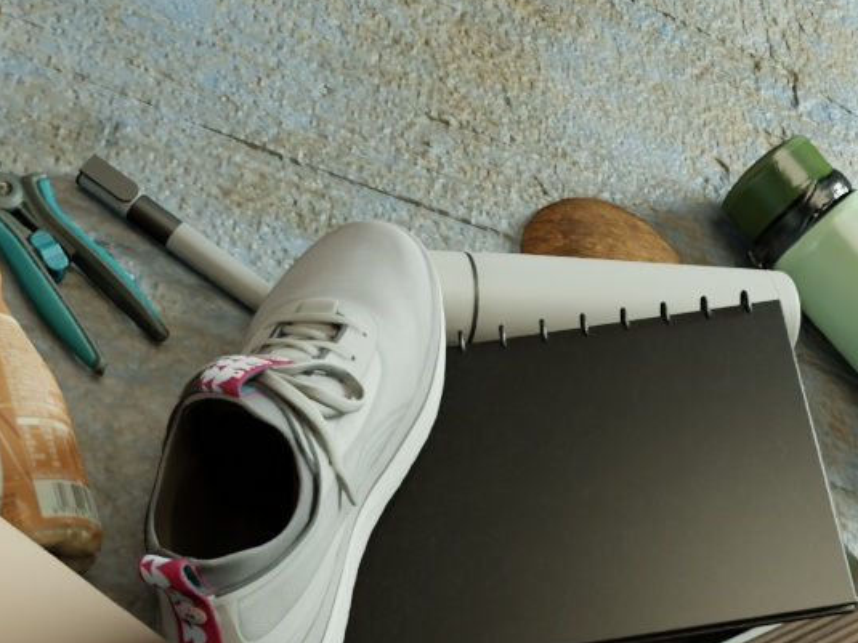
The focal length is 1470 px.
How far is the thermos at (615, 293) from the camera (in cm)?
76.5
